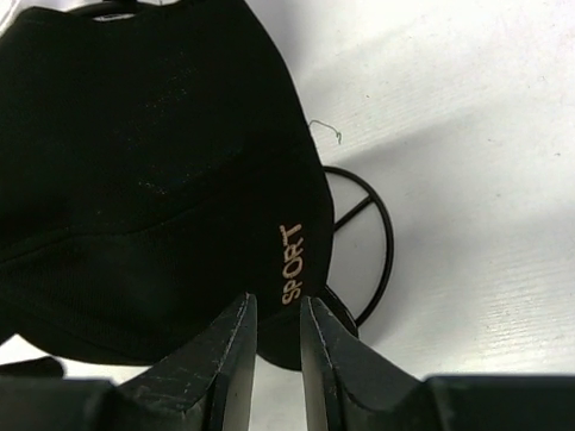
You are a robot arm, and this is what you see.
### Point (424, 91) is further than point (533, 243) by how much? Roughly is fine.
3 inches

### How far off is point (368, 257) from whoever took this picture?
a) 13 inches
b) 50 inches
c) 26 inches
a

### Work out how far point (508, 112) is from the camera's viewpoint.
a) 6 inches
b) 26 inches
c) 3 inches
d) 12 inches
d

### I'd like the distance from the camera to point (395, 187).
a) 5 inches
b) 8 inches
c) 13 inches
c

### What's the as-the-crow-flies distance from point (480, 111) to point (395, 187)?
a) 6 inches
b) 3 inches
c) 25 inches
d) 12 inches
b

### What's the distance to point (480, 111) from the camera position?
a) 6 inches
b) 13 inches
b

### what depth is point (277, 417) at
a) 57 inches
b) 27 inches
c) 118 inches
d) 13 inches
d

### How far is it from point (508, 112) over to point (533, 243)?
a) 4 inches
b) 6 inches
a

